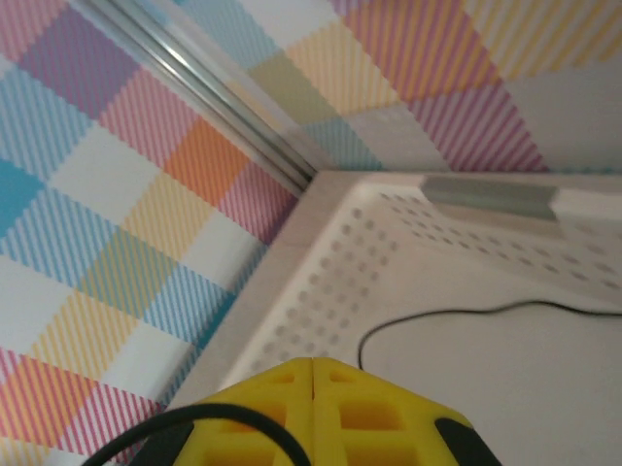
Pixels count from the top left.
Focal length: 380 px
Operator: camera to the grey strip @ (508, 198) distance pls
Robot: 7.5in.
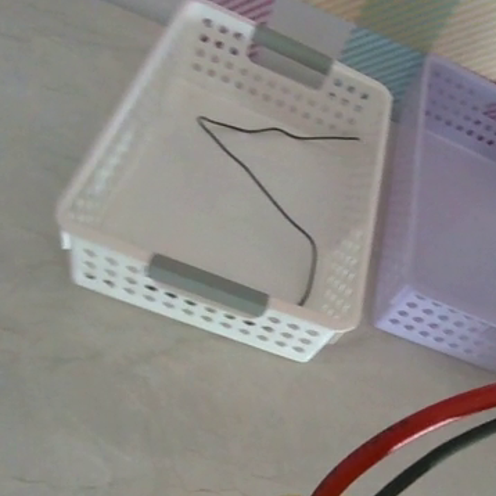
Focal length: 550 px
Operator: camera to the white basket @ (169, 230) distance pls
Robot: 17.8in.
